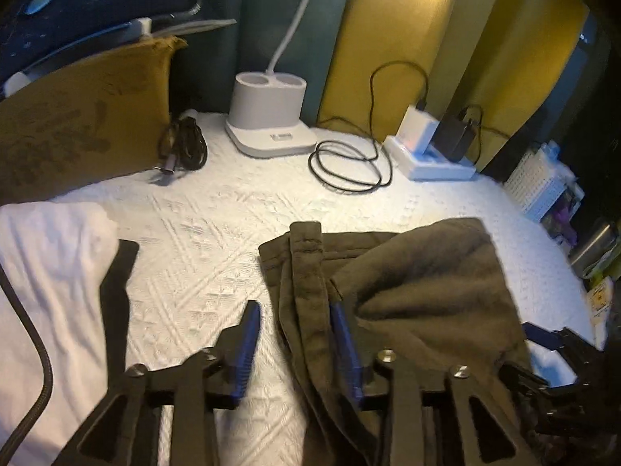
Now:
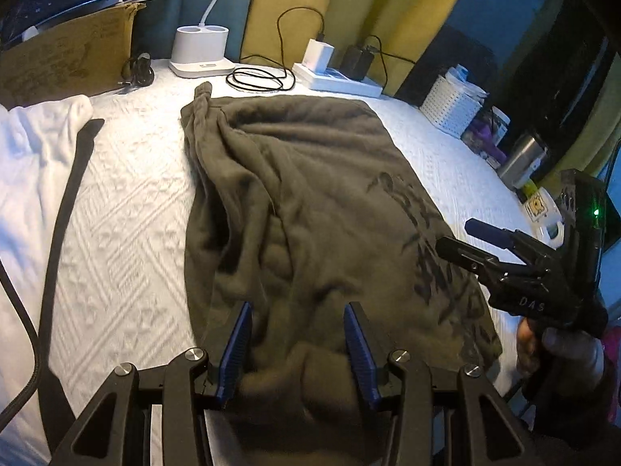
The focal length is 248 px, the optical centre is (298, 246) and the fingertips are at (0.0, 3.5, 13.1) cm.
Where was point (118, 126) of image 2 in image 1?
[163, 261]
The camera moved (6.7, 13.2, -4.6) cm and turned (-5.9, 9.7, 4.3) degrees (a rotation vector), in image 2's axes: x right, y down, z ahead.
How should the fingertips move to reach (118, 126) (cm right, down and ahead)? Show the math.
In image 1: (163, 261)
Lens distortion: too large to triangulate
Depth by eye ≈ 18.6 cm
Right of the camera ≈ -18.9 cm
Down from the camera ≈ -12.6 cm
From the fingertips = (right, down, depth) − fingertips = (-18.9, -12.6, 18.6) − (0.0, 3.5, 13.1) = (-18.9, -16.1, 5.5) cm
Is that point where the fingertips would close? no
